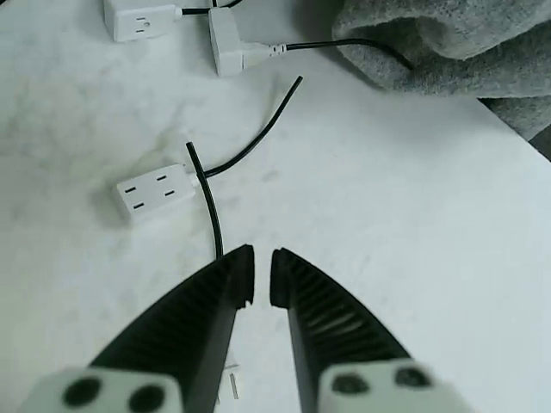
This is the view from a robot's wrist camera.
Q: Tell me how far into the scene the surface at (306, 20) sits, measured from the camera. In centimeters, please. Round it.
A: 38 centimeters.
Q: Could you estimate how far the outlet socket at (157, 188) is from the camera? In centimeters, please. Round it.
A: 27 centimeters.
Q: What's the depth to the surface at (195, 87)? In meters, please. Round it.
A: 0.31 meters.
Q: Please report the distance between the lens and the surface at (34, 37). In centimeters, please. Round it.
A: 28 centimeters.
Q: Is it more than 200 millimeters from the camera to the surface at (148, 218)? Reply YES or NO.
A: YES.
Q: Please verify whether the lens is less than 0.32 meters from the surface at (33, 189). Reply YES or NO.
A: YES.
